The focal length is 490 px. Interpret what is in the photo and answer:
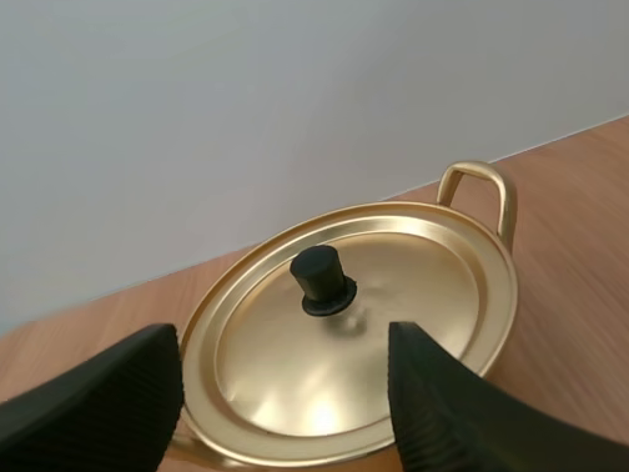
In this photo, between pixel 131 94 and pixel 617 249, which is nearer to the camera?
pixel 617 249

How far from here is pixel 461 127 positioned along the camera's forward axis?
1.349 ft

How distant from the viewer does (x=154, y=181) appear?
0.409m

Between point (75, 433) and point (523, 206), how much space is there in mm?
342

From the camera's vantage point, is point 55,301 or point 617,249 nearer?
point 617,249

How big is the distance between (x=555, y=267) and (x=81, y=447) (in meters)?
0.288

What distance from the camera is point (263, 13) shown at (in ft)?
1.139

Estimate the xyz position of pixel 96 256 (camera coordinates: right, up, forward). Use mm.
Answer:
(-196, -18, 445)

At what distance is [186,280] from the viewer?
17.36 inches

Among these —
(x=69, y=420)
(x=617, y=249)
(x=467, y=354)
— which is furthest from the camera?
(x=617, y=249)

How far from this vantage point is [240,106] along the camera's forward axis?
383mm

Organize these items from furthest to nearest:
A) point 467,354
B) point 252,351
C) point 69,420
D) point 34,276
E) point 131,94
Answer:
1. point 34,276
2. point 131,94
3. point 252,351
4. point 467,354
5. point 69,420

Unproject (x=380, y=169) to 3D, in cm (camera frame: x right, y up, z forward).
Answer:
(5.8, 5.9, 42.4)

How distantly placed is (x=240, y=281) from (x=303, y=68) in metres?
0.182

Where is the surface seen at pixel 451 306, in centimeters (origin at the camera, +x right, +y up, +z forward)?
(6.1, -3.1, 21.5)

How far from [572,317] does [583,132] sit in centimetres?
21.0

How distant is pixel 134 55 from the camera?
13.96 inches

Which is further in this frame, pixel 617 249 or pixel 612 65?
pixel 612 65

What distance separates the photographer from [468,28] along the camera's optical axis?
0.367 m

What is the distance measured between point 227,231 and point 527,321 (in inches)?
10.48

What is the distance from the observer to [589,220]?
0.318m

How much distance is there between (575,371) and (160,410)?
0.213 metres

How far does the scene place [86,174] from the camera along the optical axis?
0.401m
